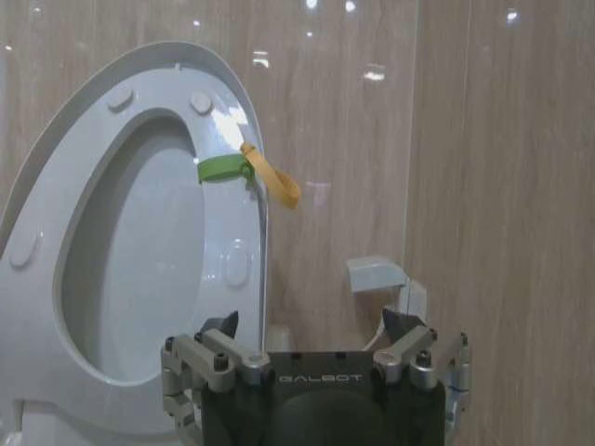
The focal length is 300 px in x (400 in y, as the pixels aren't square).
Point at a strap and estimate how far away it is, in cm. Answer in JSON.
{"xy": [250, 176], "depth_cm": 39.7}
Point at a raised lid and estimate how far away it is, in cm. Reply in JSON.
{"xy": [138, 233], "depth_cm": 46.3}
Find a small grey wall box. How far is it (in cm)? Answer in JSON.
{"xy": [377, 273], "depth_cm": 56.8}
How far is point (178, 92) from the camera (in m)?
0.47
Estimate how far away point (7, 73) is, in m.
0.75
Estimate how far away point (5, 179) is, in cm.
73.7
